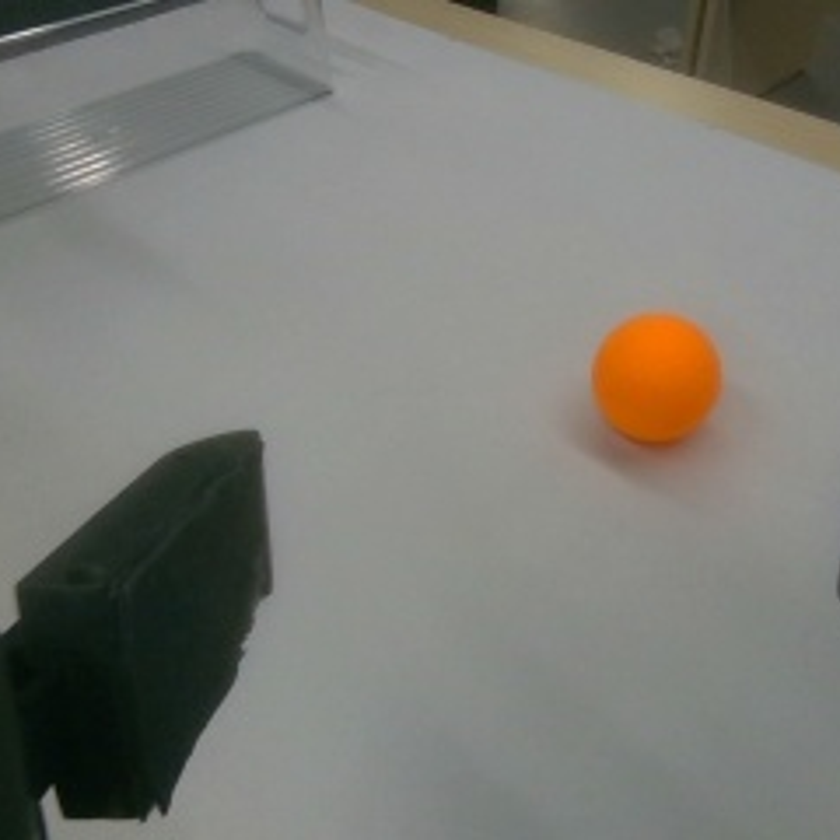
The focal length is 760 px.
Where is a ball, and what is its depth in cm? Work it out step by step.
Location: (656, 379)
Opposite edges: (658, 313), (658, 446)
Span in the image = 446 - 313 = 133 px
True span ~ 4.1 cm
Depth = focal length * true span / span in the image = 760 * 4.1 / 133 = 23.4 cm
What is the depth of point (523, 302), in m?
0.308
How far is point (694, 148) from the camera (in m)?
0.395
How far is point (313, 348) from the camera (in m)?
0.290
